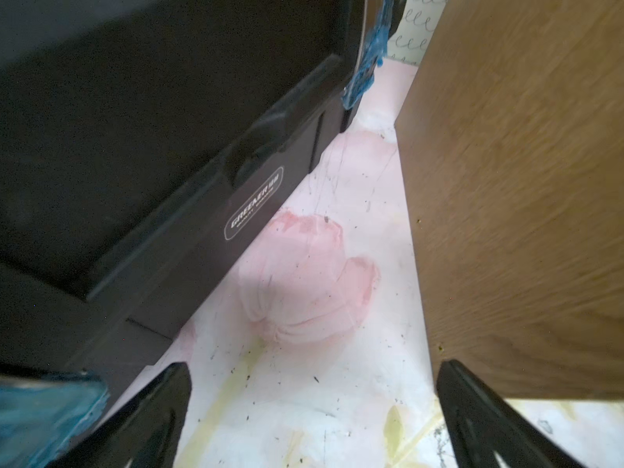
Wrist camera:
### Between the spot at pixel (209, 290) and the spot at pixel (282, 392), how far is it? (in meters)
Approximately 0.082 meters

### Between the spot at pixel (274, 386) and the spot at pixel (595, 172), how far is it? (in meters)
Approximately 0.189 meters

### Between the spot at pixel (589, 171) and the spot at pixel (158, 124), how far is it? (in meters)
Approximately 0.150 meters

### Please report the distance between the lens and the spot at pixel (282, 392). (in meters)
Approximately 0.174 meters

